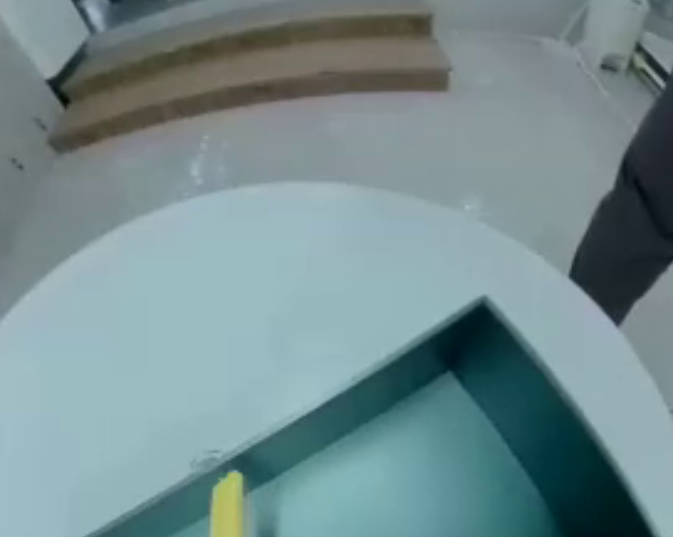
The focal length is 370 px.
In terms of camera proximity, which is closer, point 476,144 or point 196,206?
point 196,206

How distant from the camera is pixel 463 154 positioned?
2026 millimetres

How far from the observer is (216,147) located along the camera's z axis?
2.226 meters

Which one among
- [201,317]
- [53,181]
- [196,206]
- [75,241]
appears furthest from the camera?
[53,181]

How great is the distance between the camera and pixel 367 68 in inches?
90.98

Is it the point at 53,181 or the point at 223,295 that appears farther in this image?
the point at 53,181

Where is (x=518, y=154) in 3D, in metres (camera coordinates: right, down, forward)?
(0.921, -0.603, 2.014)

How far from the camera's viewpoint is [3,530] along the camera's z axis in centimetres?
17.5

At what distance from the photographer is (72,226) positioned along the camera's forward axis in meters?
1.990

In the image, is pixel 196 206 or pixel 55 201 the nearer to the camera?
pixel 196 206

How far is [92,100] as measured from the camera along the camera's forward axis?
261.6 centimetres

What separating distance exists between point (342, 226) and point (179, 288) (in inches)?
5.40

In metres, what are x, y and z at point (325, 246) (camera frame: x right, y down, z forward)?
(-0.008, -0.017, 0.299)

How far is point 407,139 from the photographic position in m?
2.111

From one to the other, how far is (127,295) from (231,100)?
2.422 meters

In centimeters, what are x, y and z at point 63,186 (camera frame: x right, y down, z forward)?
(-180.0, -69.9, 224.7)

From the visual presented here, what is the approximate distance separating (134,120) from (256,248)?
8.829 ft

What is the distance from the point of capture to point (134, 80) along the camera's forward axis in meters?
2.649

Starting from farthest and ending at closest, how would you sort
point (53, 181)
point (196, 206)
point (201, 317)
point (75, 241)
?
1. point (53, 181)
2. point (75, 241)
3. point (196, 206)
4. point (201, 317)

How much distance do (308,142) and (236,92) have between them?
0.640 m

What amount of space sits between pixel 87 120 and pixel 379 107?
1.990m

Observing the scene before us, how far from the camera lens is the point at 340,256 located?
0.294 meters

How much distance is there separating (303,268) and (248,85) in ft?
7.840
